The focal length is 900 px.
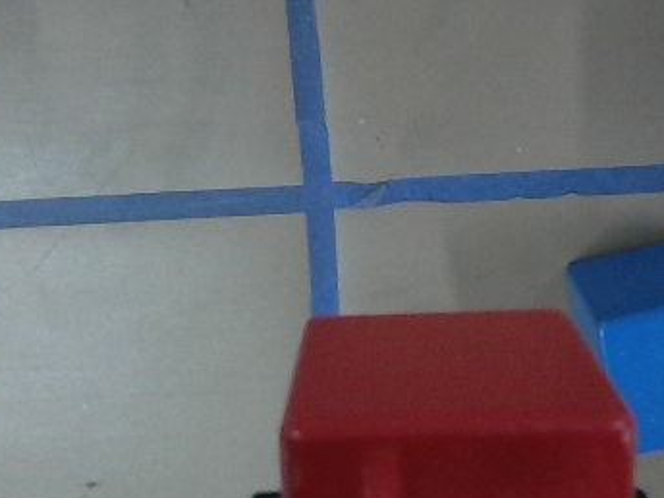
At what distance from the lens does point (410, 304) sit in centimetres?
32.0

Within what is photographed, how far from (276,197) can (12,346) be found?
112mm

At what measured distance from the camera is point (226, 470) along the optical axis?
1.135 ft

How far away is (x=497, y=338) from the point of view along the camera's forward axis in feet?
0.518

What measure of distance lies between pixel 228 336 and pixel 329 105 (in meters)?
0.092

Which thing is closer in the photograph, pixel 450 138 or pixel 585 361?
pixel 585 361

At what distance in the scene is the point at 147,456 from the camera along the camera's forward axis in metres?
0.345

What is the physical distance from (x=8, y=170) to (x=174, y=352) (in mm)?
85

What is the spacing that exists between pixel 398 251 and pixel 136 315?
9.6cm

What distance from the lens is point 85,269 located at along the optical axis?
12.60 inches

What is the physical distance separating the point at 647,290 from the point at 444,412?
170 mm

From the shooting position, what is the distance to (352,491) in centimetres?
12.8

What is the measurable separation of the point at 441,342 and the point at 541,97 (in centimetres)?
15.9

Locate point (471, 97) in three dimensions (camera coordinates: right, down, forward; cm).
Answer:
(4.6, -5.0, 29.3)

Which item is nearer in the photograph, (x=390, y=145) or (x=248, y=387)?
(x=390, y=145)

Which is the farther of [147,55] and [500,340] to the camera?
[147,55]

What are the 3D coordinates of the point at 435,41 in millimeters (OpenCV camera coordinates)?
(33, -67, 288)

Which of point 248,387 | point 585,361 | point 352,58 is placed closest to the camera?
point 585,361

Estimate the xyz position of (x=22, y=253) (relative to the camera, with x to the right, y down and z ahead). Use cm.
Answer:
(-10.7, 0.2, 31.9)

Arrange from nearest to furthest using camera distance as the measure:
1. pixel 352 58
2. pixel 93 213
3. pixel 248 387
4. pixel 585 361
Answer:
pixel 585 361 → pixel 352 58 → pixel 93 213 → pixel 248 387

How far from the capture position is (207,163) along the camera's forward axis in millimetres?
305

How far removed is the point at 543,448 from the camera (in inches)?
4.93

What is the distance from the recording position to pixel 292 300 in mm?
321
